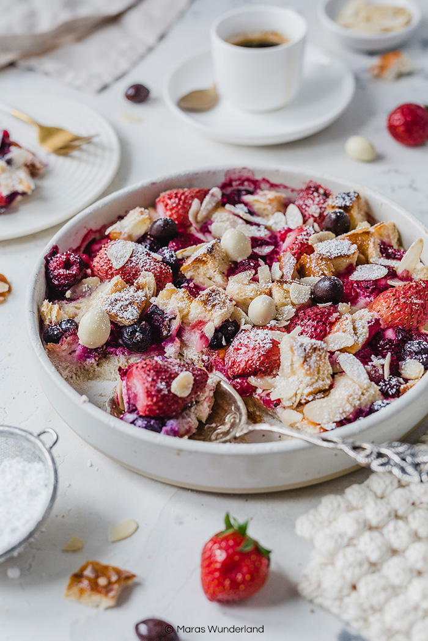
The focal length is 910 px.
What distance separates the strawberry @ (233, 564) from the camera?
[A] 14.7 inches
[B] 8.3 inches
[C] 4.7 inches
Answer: [A]
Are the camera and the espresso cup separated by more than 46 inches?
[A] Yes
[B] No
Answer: [B]
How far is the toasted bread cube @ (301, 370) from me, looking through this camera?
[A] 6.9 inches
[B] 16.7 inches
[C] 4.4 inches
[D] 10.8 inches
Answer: [B]
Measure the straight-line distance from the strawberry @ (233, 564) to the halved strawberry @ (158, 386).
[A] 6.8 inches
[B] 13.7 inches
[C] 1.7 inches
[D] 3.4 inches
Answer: [D]
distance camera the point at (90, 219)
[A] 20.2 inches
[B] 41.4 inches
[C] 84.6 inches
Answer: [A]
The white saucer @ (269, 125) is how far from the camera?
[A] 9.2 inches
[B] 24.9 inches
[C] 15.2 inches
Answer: [B]
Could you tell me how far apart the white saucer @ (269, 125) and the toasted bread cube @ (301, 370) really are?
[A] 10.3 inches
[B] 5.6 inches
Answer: [A]
